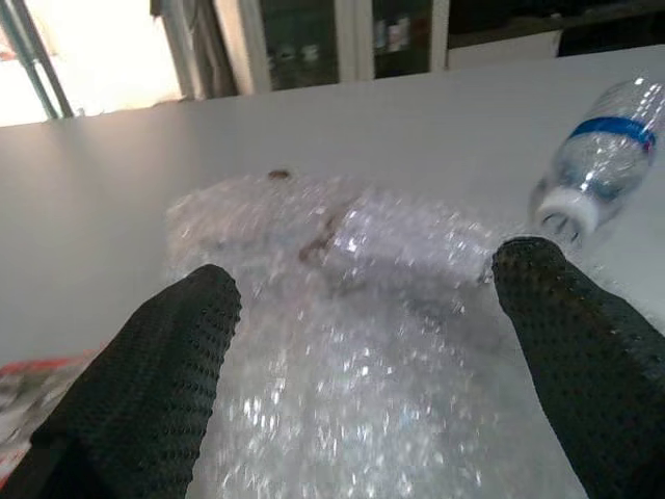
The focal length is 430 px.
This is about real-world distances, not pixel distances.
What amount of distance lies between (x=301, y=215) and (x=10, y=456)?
4.59 inches

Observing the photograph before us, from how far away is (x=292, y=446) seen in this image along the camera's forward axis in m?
0.105

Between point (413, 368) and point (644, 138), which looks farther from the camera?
point (644, 138)

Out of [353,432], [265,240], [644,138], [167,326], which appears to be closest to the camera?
[167,326]

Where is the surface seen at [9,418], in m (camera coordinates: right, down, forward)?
(-0.115, 0.060, 0.148)

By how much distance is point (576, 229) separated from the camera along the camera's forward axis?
22.9cm

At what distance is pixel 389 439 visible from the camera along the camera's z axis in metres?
0.108

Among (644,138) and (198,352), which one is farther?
(644,138)

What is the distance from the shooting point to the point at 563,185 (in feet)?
0.808

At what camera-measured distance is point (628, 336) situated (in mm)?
64

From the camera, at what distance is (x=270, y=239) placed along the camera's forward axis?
0.507 feet

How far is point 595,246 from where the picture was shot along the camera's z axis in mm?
240

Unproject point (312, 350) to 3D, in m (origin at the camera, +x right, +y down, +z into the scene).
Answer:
(-0.008, 0.031, 0.129)

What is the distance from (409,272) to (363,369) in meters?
0.032

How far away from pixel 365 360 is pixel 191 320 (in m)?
0.064

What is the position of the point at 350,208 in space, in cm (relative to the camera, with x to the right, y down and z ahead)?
(0.5, -1.4, 14.4)

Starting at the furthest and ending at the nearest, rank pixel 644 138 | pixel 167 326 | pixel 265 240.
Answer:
pixel 644 138 > pixel 265 240 > pixel 167 326

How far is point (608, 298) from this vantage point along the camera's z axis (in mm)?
74

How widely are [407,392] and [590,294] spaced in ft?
0.194

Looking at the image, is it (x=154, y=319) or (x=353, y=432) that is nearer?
(x=154, y=319)

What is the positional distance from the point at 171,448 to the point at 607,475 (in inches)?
2.59

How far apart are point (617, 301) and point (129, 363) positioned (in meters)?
0.081

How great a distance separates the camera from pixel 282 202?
162 millimetres
